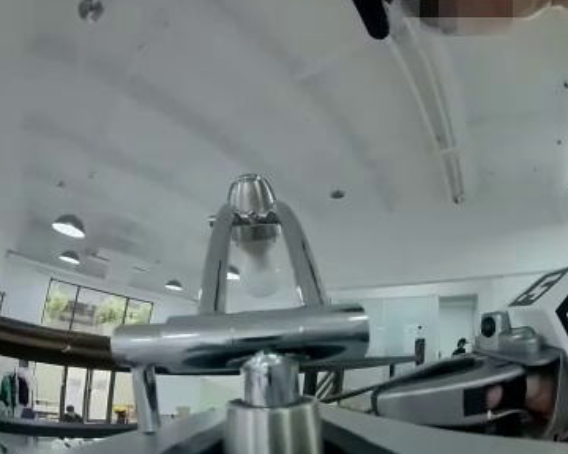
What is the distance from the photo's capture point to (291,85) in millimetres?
2698

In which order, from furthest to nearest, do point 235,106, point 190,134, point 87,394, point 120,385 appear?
point 120,385
point 87,394
point 190,134
point 235,106

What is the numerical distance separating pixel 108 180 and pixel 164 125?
6.192 ft

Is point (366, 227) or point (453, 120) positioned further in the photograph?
point (366, 227)

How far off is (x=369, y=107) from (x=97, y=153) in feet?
13.675

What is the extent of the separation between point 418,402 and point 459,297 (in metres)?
6.428

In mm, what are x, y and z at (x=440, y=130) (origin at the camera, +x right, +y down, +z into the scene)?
(1866, -1235, 2635)

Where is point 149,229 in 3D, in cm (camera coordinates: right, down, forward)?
(-336.9, -5.3, 551.5)

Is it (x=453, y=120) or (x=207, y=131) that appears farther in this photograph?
(x=207, y=131)

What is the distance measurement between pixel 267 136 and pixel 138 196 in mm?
2978

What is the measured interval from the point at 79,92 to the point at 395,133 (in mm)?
4173

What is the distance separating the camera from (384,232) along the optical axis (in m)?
4.397

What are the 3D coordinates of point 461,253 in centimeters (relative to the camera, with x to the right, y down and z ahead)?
(289.7, 29.5, 344.6)

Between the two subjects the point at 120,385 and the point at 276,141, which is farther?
the point at 120,385

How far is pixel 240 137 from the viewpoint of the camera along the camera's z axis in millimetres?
3466

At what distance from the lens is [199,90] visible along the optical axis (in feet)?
9.154

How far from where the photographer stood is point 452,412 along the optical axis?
104mm

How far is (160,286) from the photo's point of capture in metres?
6.246

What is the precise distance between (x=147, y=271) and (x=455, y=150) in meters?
7.290

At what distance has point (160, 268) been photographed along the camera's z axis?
247.01 inches

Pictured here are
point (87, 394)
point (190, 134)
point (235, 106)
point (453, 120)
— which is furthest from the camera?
point (87, 394)

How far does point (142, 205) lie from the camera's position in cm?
471.2

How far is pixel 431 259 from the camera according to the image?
3.704m
